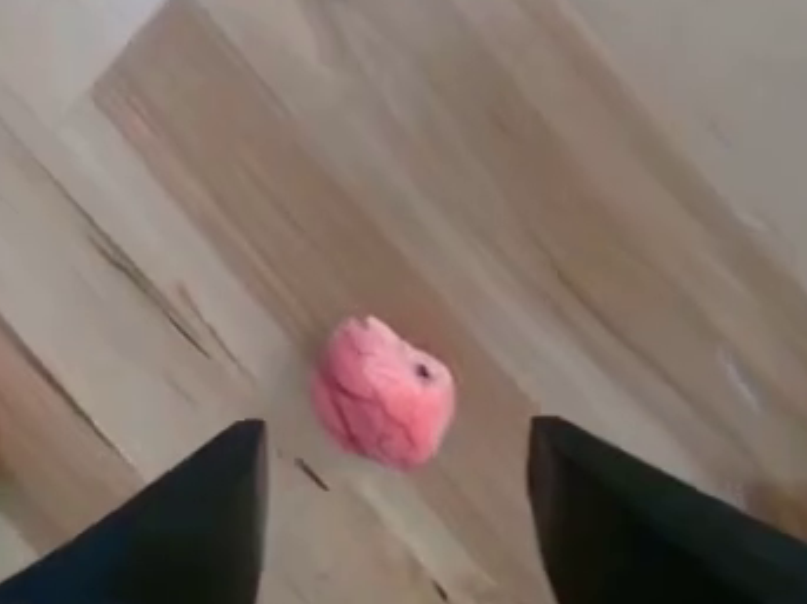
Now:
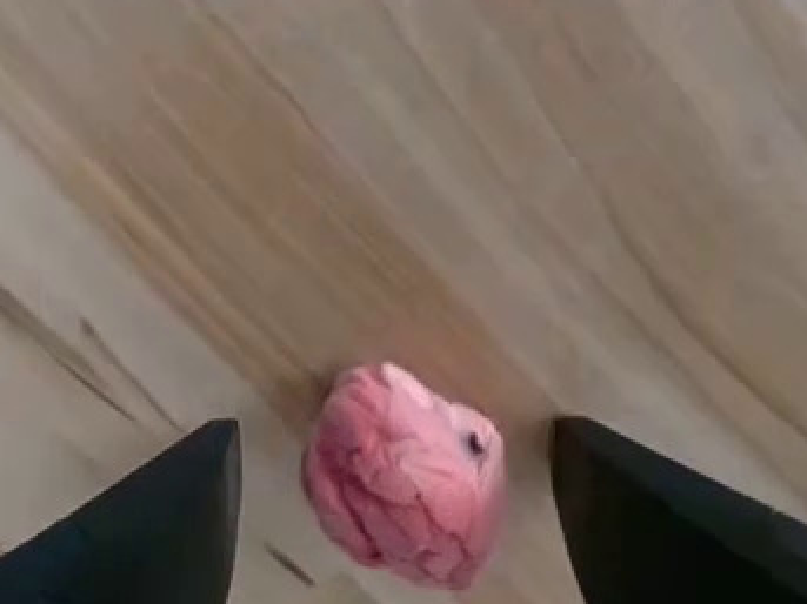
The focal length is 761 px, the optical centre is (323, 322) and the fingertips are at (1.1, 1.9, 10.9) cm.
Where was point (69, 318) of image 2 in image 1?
[173, 286]
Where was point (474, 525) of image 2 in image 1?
[415, 419]
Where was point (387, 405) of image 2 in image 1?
[363, 337]
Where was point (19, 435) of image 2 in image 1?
[138, 369]
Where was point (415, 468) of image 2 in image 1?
[373, 374]
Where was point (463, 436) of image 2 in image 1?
[414, 363]
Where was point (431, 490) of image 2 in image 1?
[384, 389]
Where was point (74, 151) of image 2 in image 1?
[185, 178]
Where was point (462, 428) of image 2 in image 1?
[414, 359]
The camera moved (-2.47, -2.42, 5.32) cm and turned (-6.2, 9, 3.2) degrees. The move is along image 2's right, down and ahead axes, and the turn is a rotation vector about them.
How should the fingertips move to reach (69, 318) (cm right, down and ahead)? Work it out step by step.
In image 1: (173, 286)
Lens distortion: small
Corrected for the turn = (173, 286) rotated by (6.2, -9, -3.2) degrees = (37, 211)
Disparity in y = 211 - 318 = -107 px
Pixels from centre = 211 - 322 = -111 px
Depth = (focal length × move down - pixels from centre × move ahead) / disparity = (761 × (-2.42) - (-111) × 5.32) / (-107) = (-1841.62 - (-590.52)) / (-107) = -1251.1 / (-107) = 11.7 cm
Right of the camera = (x - centre x) × depth / focal length = (69 - 323) × 11.7 / 761 = -3.9 cm
Down from the camera = (y - centre y) × depth / focal length = (318 - 322) × 11.7 / 761 = -0.1 cm
Offset = (right, down, depth) - fingertips = (-3.9, -0.1, 11.7) - (1.1, 1.9, 10.9) = (-5.0, -2.0, 0.8) cm
Between the fingers? maybe
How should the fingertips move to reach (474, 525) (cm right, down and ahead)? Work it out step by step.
In image 1: (415, 419)
Lens distortion: small
Corrected for the turn = (415, 419) rotated by (6.2, -9, -3.2) degrees = (298, 334)
Disparity in y = 334 - 525 = -191 px
Pixels from centre = 334 - 322 = 12 px
Depth = (focal length × move down - pixels from centre × move ahead) / disparity = (761 × (-2.42) - 12 × 5.32) / (-191) = (-1841.62 - 63.84) / (-191) = -1905.46 / (-191) = 10.0 cm
Right of the camera = (x - centre x) × depth / focal length = (474 - 323) × 10.0 / 761 = 2.0 cm
Down from the camera = (y - centre y) × depth / focal length = (525 - 322) × 10.0 / 761 = 2.7 cm
Offset = (right, down, depth) - fingertips = (2.0, 2.7, 10.0) - (1.1, 1.9, 10.9) = (0.9, 0.8, -0.9) cm
Between the fingers? yes
